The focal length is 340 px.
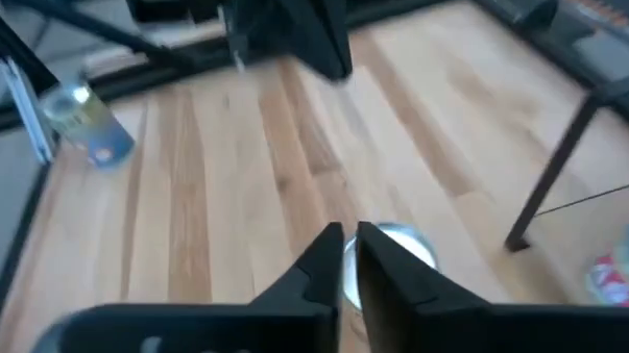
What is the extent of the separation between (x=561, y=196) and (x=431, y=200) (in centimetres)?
12.8

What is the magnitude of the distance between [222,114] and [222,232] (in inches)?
8.33

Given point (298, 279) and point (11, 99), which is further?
point (11, 99)

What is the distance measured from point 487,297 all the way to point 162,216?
14.29 inches

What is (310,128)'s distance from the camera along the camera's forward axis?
46.3 centimetres

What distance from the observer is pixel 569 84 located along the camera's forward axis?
1.420 feet

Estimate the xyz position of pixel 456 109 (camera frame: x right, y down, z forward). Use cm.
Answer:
(18.5, -8.7, 43.9)

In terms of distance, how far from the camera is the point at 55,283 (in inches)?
14.79

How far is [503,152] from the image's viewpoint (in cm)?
38.5

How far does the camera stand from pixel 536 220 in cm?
28.1

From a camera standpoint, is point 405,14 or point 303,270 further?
point 405,14

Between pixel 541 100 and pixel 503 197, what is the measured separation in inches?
6.58

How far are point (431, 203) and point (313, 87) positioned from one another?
0.854ft

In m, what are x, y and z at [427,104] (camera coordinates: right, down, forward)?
(0.152, -0.097, 0.455)

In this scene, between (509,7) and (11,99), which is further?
(11,99)

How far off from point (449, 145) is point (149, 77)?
50.3 cm

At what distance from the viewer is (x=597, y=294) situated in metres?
0.234

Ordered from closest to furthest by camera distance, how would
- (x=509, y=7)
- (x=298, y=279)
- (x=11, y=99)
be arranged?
(x=298, y=279) → (x=509, y=7) → (x=11, y=99)

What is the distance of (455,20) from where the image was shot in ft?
1.868

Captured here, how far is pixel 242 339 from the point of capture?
0.035 metres

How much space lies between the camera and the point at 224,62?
58.9 centimetres

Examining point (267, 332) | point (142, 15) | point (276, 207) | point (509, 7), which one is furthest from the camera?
point (509, 7)

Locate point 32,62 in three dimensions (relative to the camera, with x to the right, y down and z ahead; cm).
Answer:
(-43.4, -17.5, 51.8)
